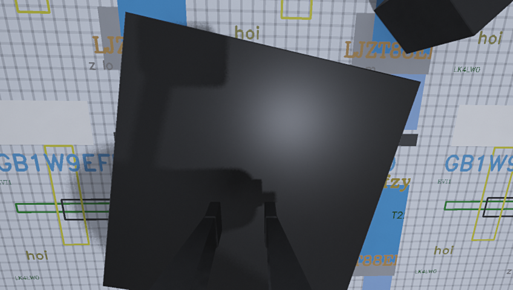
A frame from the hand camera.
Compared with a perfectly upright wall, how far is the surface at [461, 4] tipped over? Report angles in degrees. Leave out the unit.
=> 90
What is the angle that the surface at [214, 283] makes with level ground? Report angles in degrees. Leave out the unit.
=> 0
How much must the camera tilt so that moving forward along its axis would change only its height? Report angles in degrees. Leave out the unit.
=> 13
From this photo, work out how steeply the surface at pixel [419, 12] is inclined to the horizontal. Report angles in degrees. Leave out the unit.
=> 90
